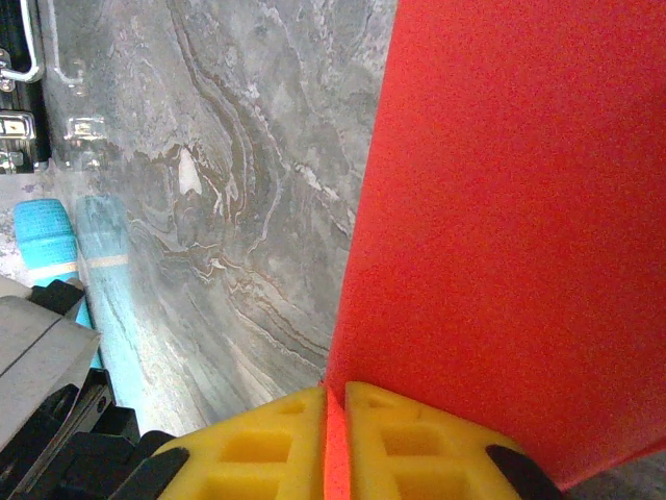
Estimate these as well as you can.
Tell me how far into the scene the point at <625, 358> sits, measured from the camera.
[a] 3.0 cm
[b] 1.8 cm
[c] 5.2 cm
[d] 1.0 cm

c

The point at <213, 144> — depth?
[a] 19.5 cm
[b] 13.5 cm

b

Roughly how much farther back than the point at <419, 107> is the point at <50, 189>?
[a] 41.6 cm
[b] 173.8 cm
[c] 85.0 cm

a

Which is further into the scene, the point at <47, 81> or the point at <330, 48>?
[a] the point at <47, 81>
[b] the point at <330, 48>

a

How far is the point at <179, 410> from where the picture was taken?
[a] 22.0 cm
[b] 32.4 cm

a

